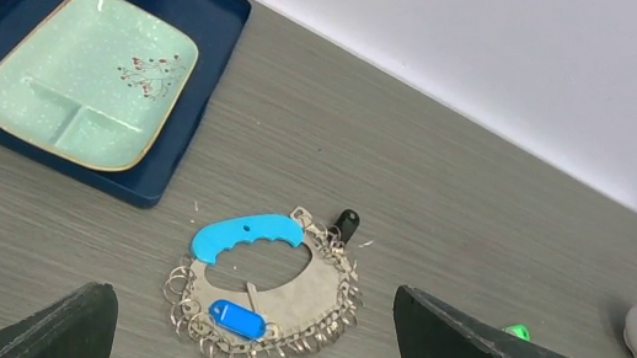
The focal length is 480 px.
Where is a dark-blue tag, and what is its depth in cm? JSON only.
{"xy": [236, 318], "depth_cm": 39.0}
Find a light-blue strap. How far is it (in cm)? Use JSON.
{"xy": [246, 236], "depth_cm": 43.8}
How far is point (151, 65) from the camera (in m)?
0.478
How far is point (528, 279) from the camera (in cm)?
60.2
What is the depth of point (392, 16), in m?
0.671
